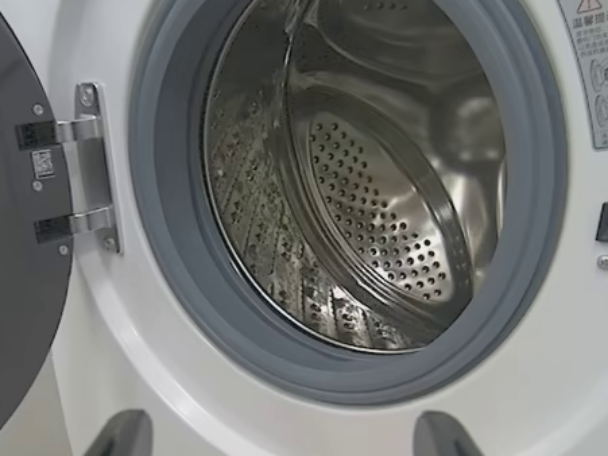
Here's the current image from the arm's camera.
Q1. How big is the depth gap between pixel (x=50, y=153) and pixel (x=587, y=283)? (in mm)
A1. 147

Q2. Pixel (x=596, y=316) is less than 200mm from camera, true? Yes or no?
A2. no

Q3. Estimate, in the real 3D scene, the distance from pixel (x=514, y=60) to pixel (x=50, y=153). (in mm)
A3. 355

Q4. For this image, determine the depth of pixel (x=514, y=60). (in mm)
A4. 398

